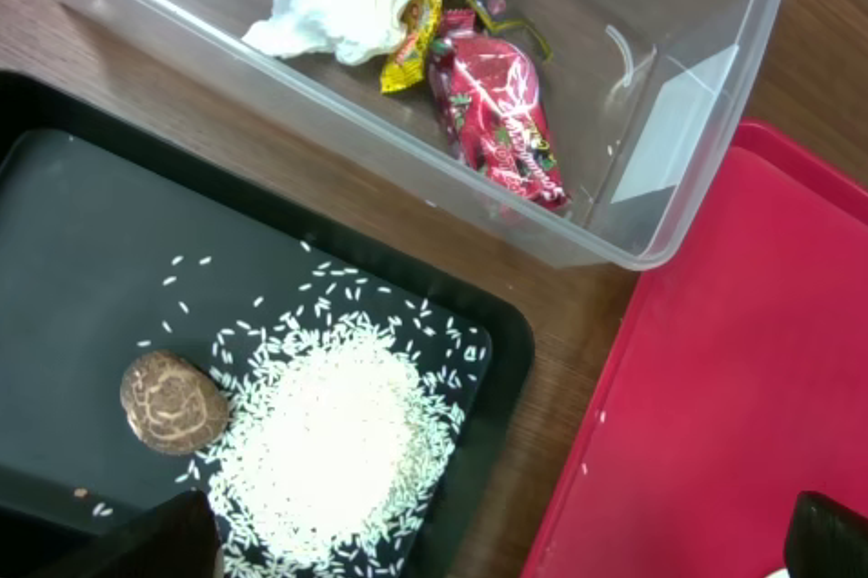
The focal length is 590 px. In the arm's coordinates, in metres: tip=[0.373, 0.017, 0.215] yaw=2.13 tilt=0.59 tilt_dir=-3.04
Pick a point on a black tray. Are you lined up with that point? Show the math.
Black tray: pixel (26, 237)
Where the gripper would land: (382, 406)
Gap right in the image ≈ -0.163 m
Gap up in the image ≈ 0.079 m
Image right, in the arm's axes = (cos(yaw), sin(yaw)) = (cos(2.13), sin(2.13)) = (-0.531, 0.848)
Image up, in the arm's axes = (-sin(yaw), cos(yaw)) = (-0.848, -0.531)
Move = gap right × image right + gap up × image up = -0.163 × (-0.531, 0.848) + 0.079 × (-0.848, -0.531) = (0.020, -0.180) m
New position = tip + move = (0.373, 0.017) + (0.020, -0.180) = (0.393, -0.163) m
Distance to move = √(0.020² + (-0.180)²) = 0.181 m
Lined up (within 0.02 m)? 0.181 ≥ 0.02, so no
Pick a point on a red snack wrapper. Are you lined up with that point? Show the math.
Red snack wrapper: pixel (483, 75)
Where the gripper would land: (382, 406)
Gap right in the image ≈ 0.042 m
Gap up in the image ≈ 0.169 m
Image right, in the arm's axes = (cos(yaw), sin(yaw)) = (cos(2.13), sin(2.13)) = (-0.531, 0.848)
Image up, in the arm's axes = (-sin(yaw), cos(yaw)) = (-0.848, -0.531)
Move = gap right × image right + gap up × image up = 0.042 × (-0.531, 0.848) + 0.169 × (-0.848, -0.531) = (-0.166, -0.054) m
New position = tip + move = (0.373, 0.017) + (-0.166, -0.054) = (0.207, -0.037) m
Distance to move = √((-0.166)² + (-0.054)²) = 0.175 m
Lined up (within 0.02 m)? 0.175 ≥ 0.02, so no
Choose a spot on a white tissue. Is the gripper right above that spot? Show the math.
White tissue: pixel (330, 19)
Where the gripper would land: (382, 406)
Gap right in the image ≈ -0.033 m
Gap up in the image ≈ 0.191 m
Image right, in the arm's axes = (cos(yaw), sin(yaw)) = (cos(2.13), sin(2.13)) = (-0.531, 0.848)
Image up, in the arm's axes = (-sin(yaw), cos(yaw)) = (-0.848, -0.531)
Move = gap right × image right + gap up × image up = -0.033 × (-0.531, 0.848) + 0.191 × (-0.848, -0.531) = (-0.144, -0.129) m
New position = tip + move = (0.373, 0.017) + (-0.144, -0.129) = (0.229, -0.112) m
Distance to move = √((-0.144)² + (-0.129)²) = 0.193 m
Lined up (within 0.02 m)? 0.193 ≥ 0.02, so no
